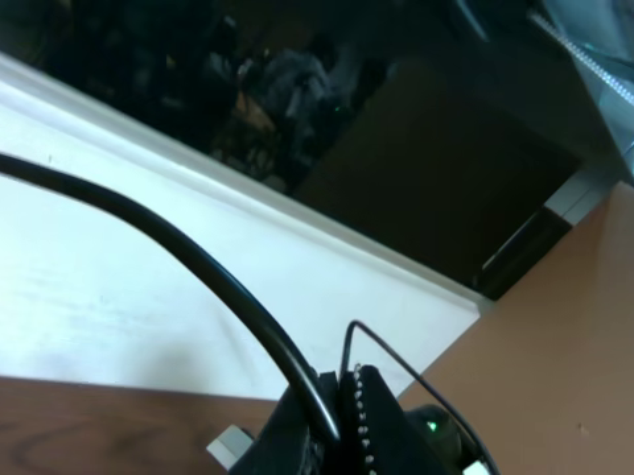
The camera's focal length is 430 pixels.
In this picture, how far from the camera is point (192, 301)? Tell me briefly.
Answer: Maybe 0.624 metres.
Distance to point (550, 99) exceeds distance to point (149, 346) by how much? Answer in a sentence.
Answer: It's 0.176 metres farther away.
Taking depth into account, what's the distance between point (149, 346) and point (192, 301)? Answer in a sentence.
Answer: The distance is about 0.100 metres.
